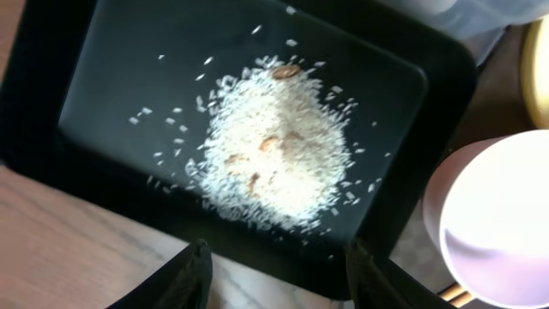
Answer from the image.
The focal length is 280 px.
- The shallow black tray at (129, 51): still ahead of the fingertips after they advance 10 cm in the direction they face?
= Yep
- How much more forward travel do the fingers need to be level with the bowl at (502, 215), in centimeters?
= 11.0
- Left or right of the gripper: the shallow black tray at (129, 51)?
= left
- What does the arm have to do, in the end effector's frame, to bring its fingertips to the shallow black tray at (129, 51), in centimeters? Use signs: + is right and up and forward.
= (-10.8, 5.1, 14.5)
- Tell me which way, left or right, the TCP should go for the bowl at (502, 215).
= right
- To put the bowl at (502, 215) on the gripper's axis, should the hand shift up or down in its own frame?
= down
